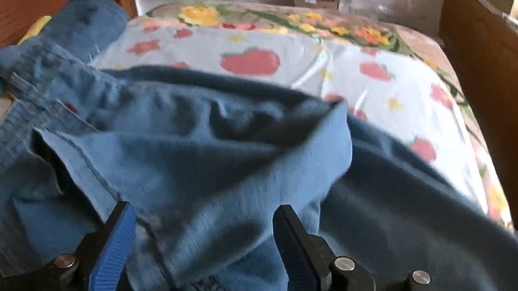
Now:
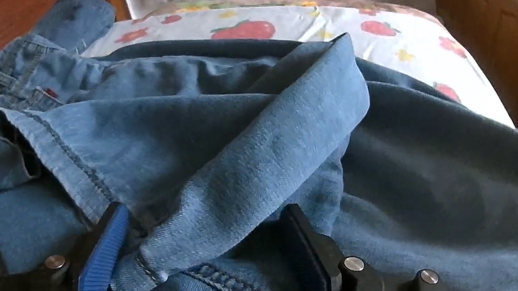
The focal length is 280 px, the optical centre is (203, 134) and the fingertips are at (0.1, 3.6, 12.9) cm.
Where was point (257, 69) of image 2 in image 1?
[262, 117]
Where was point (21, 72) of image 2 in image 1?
[39, 80]
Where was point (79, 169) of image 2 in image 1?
[106, 191]
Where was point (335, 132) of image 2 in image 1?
[321, 182]
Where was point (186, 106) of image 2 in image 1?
[202, 150]
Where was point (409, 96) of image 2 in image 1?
[386, 162]
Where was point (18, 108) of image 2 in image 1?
[46, 125]
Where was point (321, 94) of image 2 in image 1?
[315, 152]
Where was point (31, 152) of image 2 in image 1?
[64, 172]
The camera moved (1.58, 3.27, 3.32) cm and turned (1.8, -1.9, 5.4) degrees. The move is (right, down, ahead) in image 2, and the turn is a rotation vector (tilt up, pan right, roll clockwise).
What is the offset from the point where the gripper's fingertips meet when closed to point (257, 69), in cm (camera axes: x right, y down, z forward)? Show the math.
Match in image 1: (262, 117)
Lens distortion: small
Without the rotation = (262, 117) rotated by (-1.8, 1.9, -5.4) degrees = (270, 120)
Disparity in y = 120 - 69 = 51 px
Pixels from centre = 120 - 134 = -14 px
Depth = (focal length · move down - pixels from centre · move ahead) / disparity = (280 · 3.27 - (-14) · 3.32) / 51 = (915.6 - (-46.48)) / 51 = 962.08 / 51 = 18.9 cm
Right of the camera ≈ 3.7 cm
Down from the camera ≈ -4.6 cm
From the fingertips = (right, down, depth) - fingertips = (3.7, -4.6, 18.9) - (0.1, 3.6, 12.9) = (3.6, -8.2, 6.0) cm
If I closed now, would that point be between the fingertips? no
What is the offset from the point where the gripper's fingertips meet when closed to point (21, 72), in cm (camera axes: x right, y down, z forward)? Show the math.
Match in image 1: (39, 80)
Lens distortion: too large to triangulate
Depth ≈ 25.9 cm
Right of the camera ≈ -20.3 cm
Down from the camera ≈ -6.9 cm
From the fingertips = (right, down, depth) - fingertips = (-20.3, -6.9, 25.9) - (0.1, 3.6, 12.9) = (-20.4, -10.5, 13.0) cm
If I closed now, would that point be between the fingertips? no
